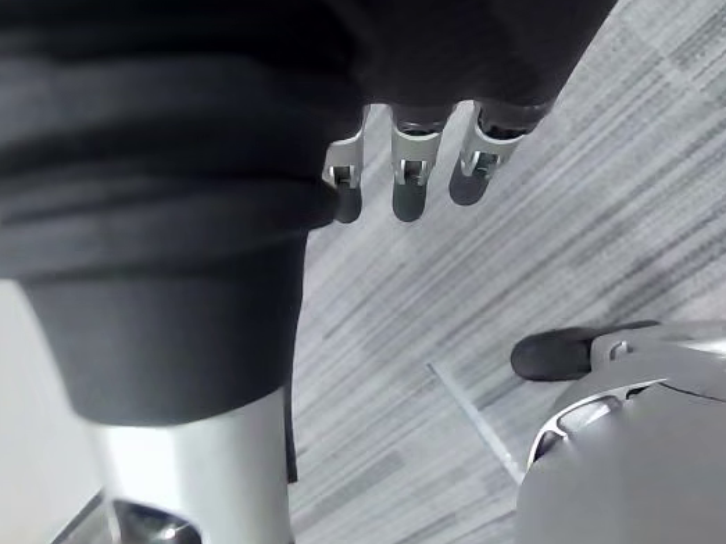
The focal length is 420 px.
State how much farther from the camera the spot at pixel (329, 300) is than the spot at pixel (619, 501). Measure in inches. Reply in plain English. Around 22.4 inches deeper.
